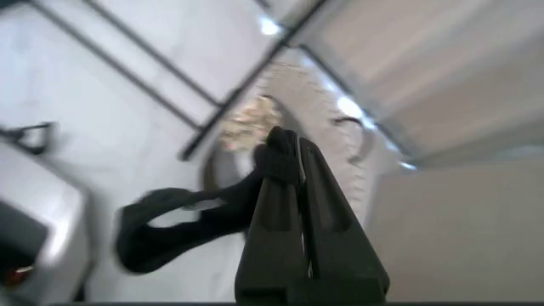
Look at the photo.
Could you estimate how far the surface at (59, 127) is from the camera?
82.5 cm from the camera.
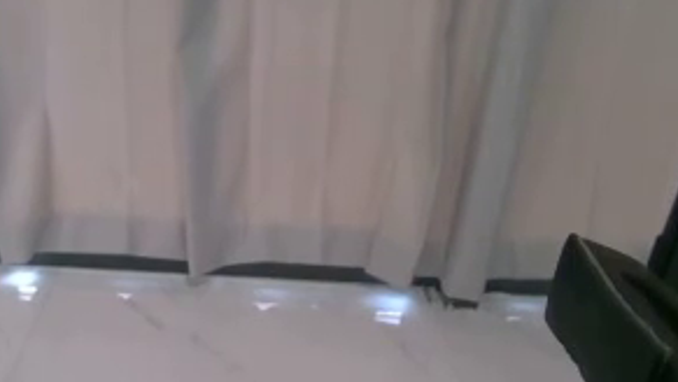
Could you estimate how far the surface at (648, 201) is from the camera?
168.6 cm from the camera.
